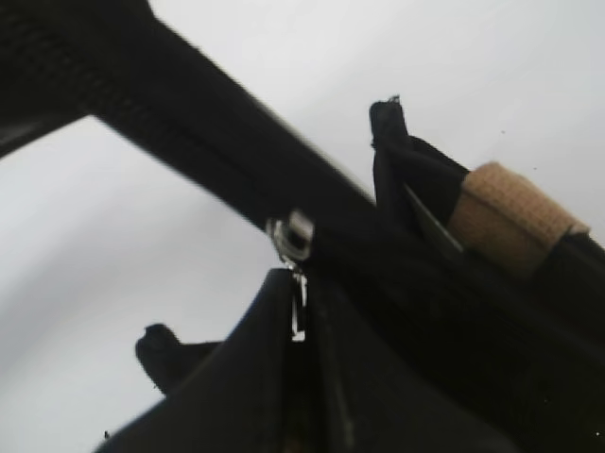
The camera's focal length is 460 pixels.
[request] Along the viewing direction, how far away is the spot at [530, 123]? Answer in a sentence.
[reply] Its depth is about 30.7 cm.
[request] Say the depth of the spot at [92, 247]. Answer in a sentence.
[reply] It's roughly 35.7 cm from the lens.
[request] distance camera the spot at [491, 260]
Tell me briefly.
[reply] Depth: 12.9 cm.
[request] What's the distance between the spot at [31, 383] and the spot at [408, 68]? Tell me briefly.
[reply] 35.3 cm or so.
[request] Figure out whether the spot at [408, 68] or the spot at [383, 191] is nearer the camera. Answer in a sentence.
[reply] The spot at [383, 191] sits closer.
